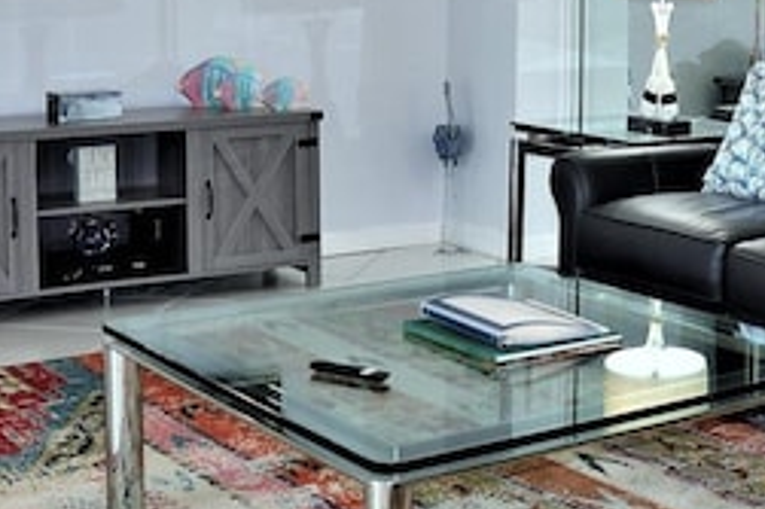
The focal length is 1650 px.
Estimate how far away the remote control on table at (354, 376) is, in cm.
302.0
